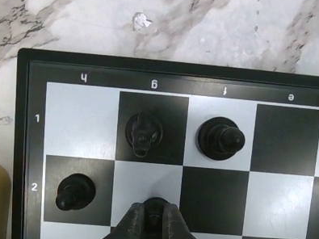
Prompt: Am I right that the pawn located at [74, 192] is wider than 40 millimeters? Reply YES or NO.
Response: NO

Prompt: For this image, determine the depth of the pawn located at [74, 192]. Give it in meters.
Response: 0.157 meters from the camera.

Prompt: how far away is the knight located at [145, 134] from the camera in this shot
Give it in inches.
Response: It's 5.7 inches away.

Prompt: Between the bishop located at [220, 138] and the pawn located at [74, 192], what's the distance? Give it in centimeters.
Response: About 6.9 centimeters, straight-line.

